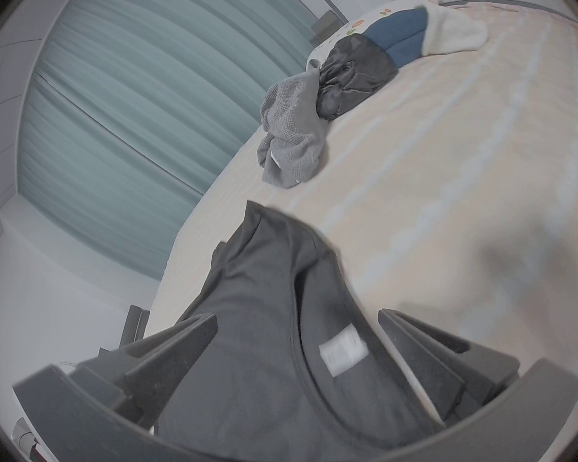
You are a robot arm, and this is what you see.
- Depth of the spot at pixel (252,88) from the viewer, in cm? Reply in plain English.
- Depth: 104.9 cm.
- Need depth of the spot at pixel (425,100) from the camera. I need it in cm. Reply in plain English.
- 15.2 cm.
- Of the spot at pixel (194,320) and the spot at pixel (292,196), which is a longer way from the camera? Reply in plain English.
- the spot at pixel (292,196)
- From where the camera is, is the spot at pixel (196,334) the more distant one compared to the spot at pixel (296,273)?
- no
- If you stretched a string from the spot at pixel (280,380) straight to the spot at pixel (292,196), how long would it be, in cm? Reply in plain English.
- It's about 22.9 cm.
